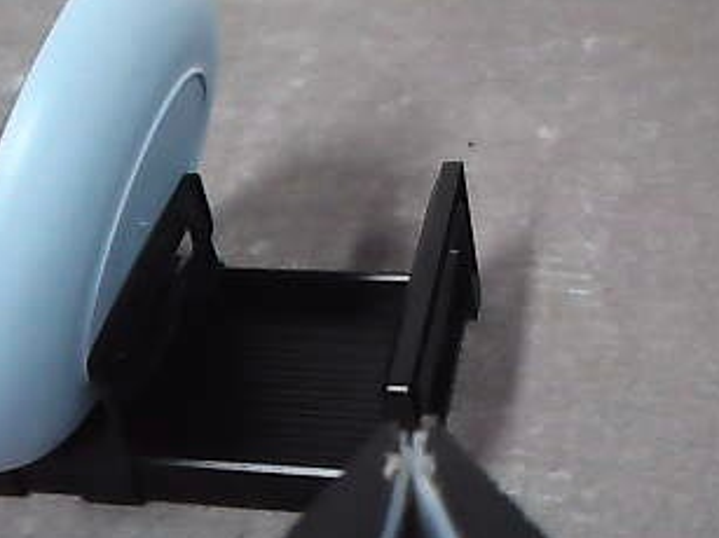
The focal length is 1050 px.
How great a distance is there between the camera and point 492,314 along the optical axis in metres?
0.45

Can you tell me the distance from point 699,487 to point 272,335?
18.6cm

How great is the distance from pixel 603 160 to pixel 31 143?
1.002ft

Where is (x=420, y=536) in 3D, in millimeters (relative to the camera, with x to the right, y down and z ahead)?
(7, 29, 113)

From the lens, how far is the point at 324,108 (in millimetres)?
584

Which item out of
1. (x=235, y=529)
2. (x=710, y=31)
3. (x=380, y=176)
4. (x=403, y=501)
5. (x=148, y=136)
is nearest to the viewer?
(x=403, y=501)

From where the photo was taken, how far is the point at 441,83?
1.918 ft

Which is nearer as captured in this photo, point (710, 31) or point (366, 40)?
point (710, 31)

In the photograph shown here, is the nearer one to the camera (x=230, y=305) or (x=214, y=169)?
(x=230, y=305)

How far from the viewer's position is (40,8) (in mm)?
720

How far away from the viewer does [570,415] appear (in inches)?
16.01

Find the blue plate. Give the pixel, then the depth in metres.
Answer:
(78,190), 0.301 metres

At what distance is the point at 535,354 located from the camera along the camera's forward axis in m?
0.43

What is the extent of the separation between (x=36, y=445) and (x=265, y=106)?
0.927 ft

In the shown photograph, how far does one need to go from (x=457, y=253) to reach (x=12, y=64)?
37.9 centimetres

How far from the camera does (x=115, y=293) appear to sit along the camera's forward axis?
0.37m

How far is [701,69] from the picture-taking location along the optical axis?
0.55 meters

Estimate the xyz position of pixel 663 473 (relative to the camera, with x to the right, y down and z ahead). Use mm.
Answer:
(110, 74, 380)

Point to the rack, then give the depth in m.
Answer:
(429, 302), 0.356 m
